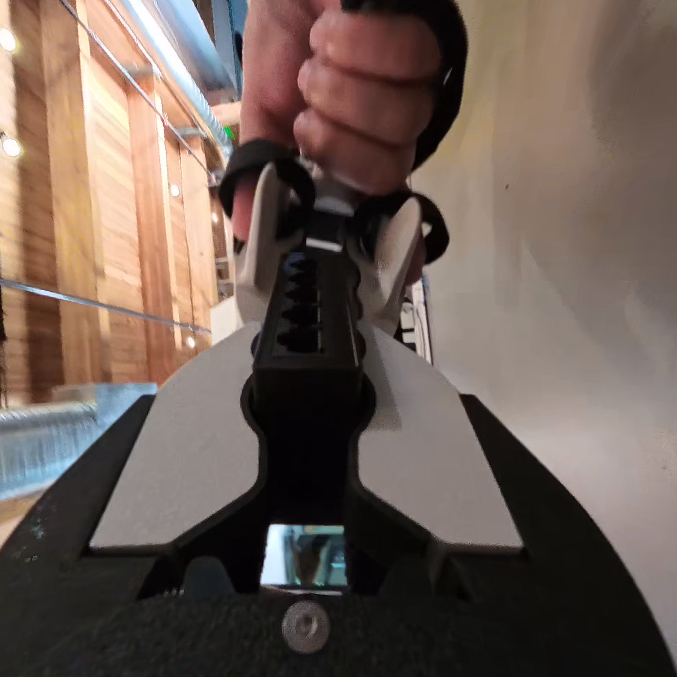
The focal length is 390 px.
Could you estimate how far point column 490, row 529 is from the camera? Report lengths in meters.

0.065

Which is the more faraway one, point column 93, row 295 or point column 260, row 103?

point column 93, row 295

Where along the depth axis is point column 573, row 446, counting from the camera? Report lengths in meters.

0.179

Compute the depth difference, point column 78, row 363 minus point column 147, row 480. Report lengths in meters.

3.139

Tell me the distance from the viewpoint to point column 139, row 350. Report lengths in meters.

4.361

